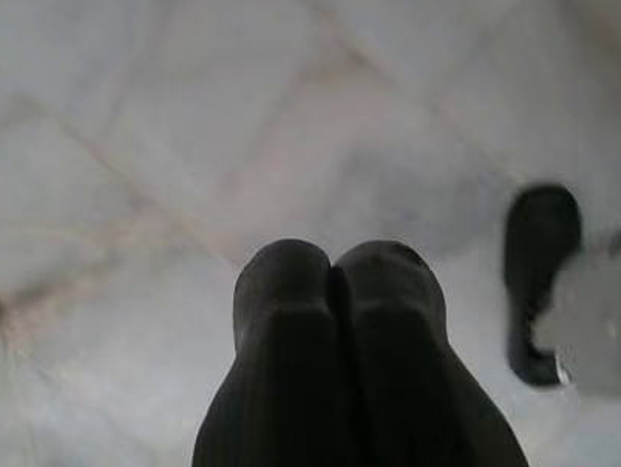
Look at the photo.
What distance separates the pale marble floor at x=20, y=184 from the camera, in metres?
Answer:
Looks like 0.660 metres.
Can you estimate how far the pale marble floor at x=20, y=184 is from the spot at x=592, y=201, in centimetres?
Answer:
Straight line: 57.6 centimetres.
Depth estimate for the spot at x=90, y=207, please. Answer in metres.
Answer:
The spot at x=90, y=207 sits about 0.652 metres away.
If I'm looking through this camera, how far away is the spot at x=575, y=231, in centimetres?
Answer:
It's roughly 57.6 centimetres from the lens.
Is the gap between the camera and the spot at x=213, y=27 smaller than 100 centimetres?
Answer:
Yes
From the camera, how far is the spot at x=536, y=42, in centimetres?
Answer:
59.8 centimetres from the camera.
